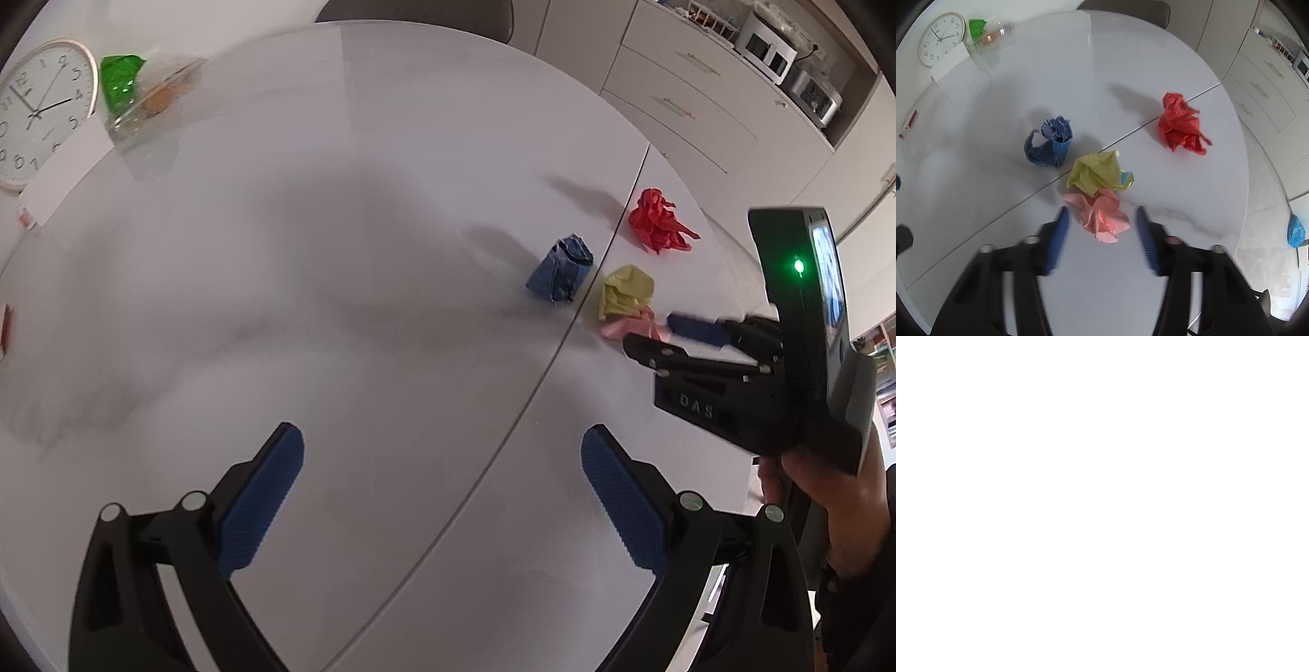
Please estimate how far the pink paper wad seen at (1103, 218) lies from the white table seen at (1141, 293). Answer in centimeters. A rough figure will do. -> 9
Is the surface at (1154, 238) nearer to the point the photo was taken from than the yellow wad seen at (1100, 174)? Return a boolean. -> True
Which is the far one, the surface at (1037, 74) or the surface at (1103, 160)? -> surface at (1037, 74)
How far is the white table seen at (1141, 293) from me, looking through this camera? Answer in centimeters. A rough figure will do. -> 11
Checking: how far is the pink paper wad seen at (1103, 218) from my camera right now? Answer in centimeters. A rough figure will do. -> 11
Distance of the surface at (1052, 284) from the lens? Answer in centimeters. A rough figure will do. -> 11
how far apart the surface at (1154, 238) and the yellow wad seen at (1100, 174)
Answer in centimeters. A rough figure will do. -> 7
